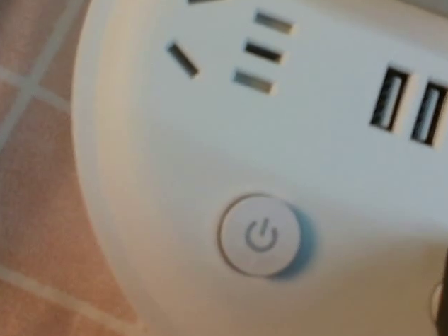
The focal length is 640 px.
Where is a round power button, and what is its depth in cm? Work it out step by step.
Location: (261, 235)
Endpoints: (256, 277), (263, 194)
Size in the image = √((263 − 256)² + (277 − 194)²) = 83 px
Real size ≈ 1.5 cm
Depth = focal length × real size ÷ size in the image = 640 × 1.5 ÷ 83 = 11.6 cm
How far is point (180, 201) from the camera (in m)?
0.12
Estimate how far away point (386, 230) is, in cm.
11.9
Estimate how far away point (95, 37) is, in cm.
11.9
